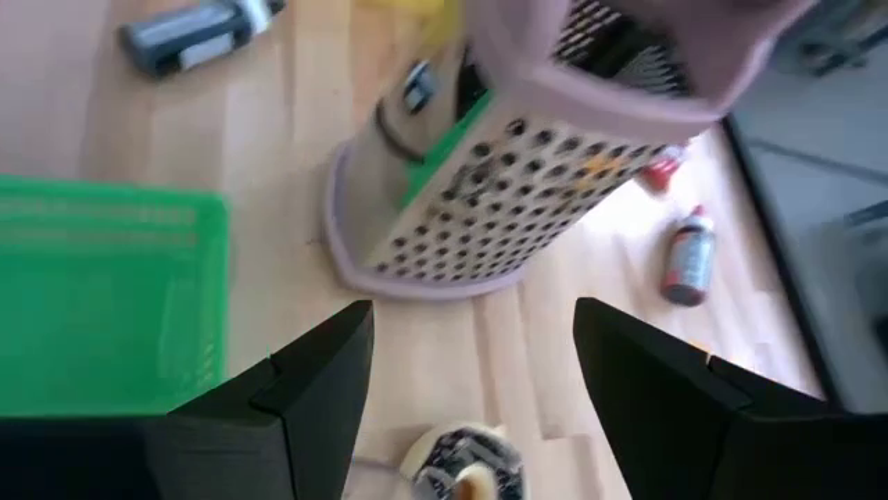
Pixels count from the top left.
In the wrist-mounted camera's picture, how far above or below the tool's aim does the grater appear? Roughly is fine. Say it as you would aloud. five centimetres up
Whether the small dark bottle at (x=691, y=252) is to the gripper's right. Answer yes or no. yes
what's the forward distance to the small dark bottle at (x=691, y=252) from the fingertips along the approach axis
Roughly is fine. Say it as you would aloud. thirty centimetres
How far must the jaws travel forward to reach the level of the grater? Roughly is fine. Say it as you would aloud. six centimetres
Camera view: the grater left or right of the gripper? right
